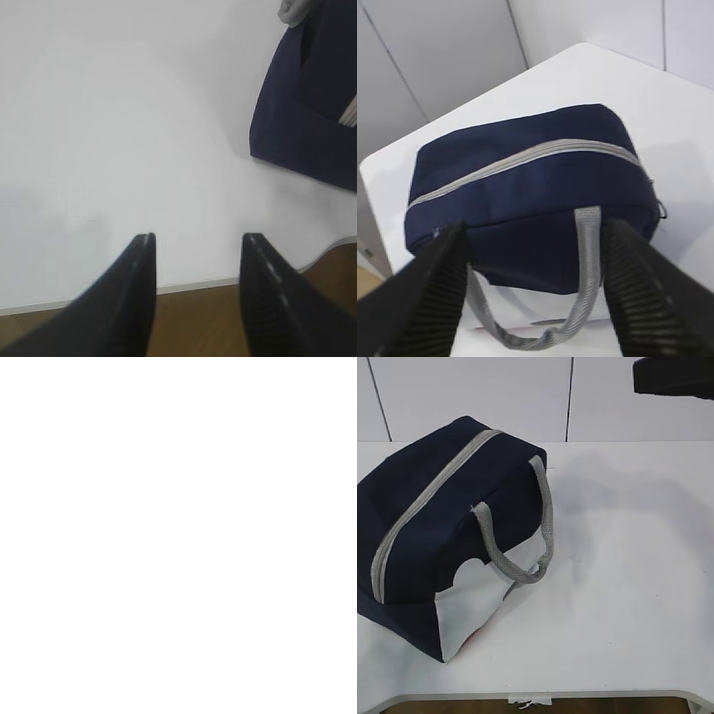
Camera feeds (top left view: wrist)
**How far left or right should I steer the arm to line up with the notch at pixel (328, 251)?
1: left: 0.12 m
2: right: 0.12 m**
2: right: 0.12 m

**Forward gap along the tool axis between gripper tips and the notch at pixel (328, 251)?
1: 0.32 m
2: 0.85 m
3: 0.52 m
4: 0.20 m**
4: 0.20 m

